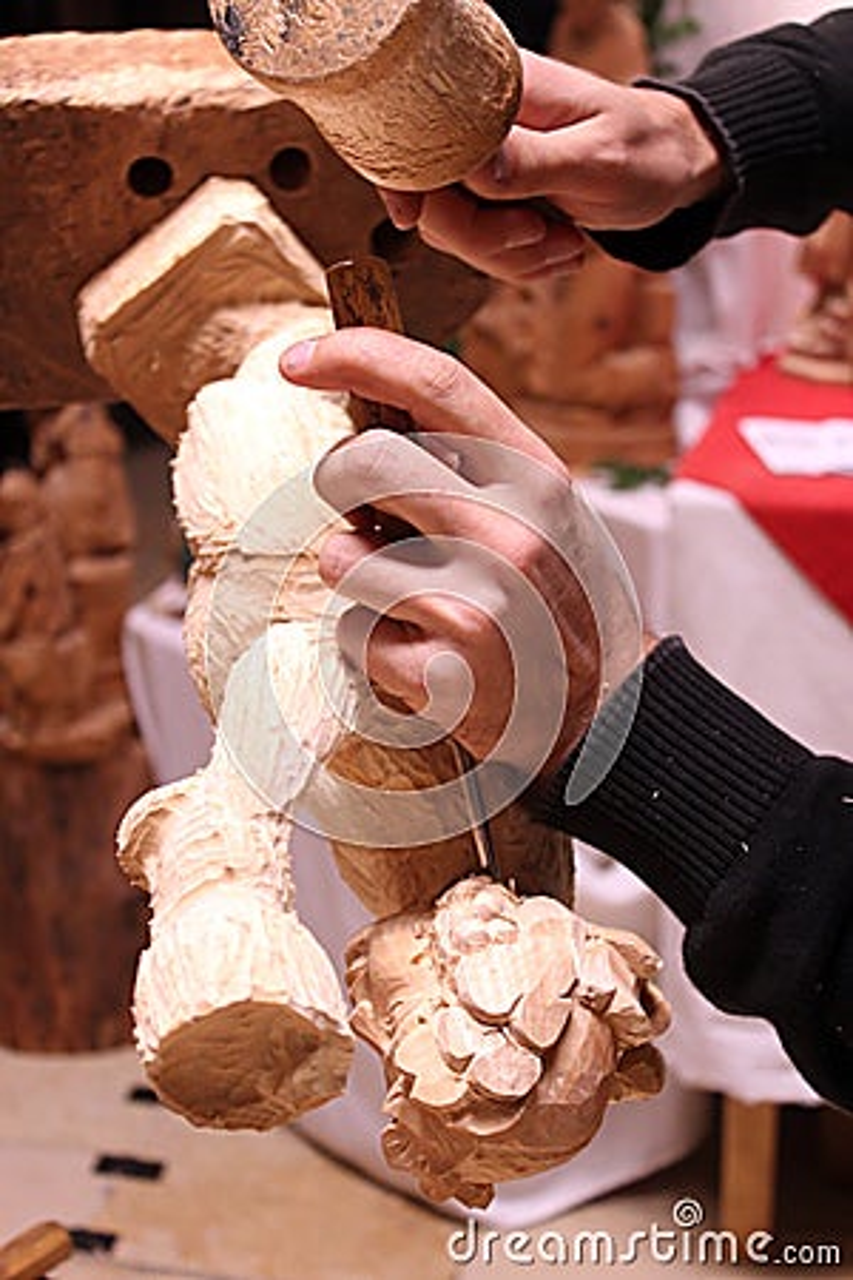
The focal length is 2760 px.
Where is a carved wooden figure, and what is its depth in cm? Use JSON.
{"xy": [311, 755], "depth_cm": 90.8}
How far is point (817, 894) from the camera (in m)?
1.014
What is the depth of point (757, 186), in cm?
129.8
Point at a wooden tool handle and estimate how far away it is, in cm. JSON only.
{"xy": [373, 311], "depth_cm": 92.1}
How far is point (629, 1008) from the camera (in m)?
0.862
